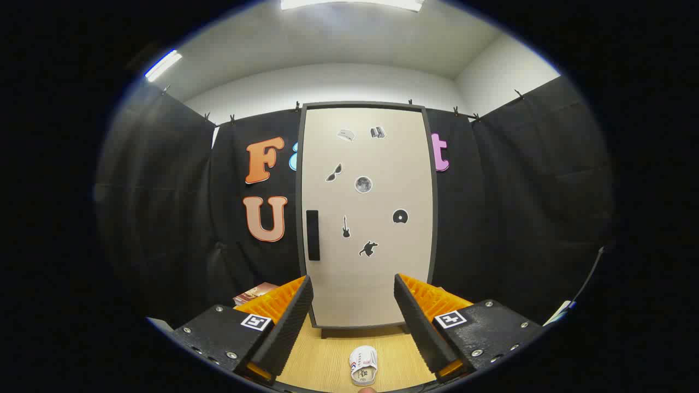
[request] how far the dark vertical handle at x=312, y=235 from the tall beige shoe cabinet at x=365, y=218
Report lengths in cm. Format: JSON
[reply] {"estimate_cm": 13.5}
[request] Do you know how wide the tall beige shoe cabinet at x=365, y=218 is? Report lengths in cm. Format: JSON
[reply] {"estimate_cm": 34.3}
